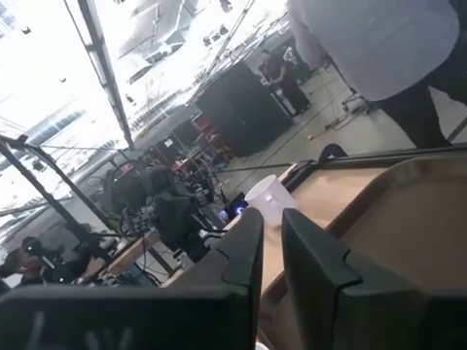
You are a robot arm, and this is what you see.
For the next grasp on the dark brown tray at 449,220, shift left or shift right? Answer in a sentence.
Horizontally, the dark brown tray at 449,220 is offset from the gripper to the right.
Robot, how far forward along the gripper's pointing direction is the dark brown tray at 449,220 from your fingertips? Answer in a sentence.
Along the tool axis, the dark brown tray at 449,220 sits beyond the tool tip by 240 millimeters.
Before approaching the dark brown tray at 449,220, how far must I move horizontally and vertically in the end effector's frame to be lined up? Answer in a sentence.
The alignment correction needed for the dark brown tray at 449,220 in the gripper's own frame is 238 millimeters to the right and 129 millimeters down.
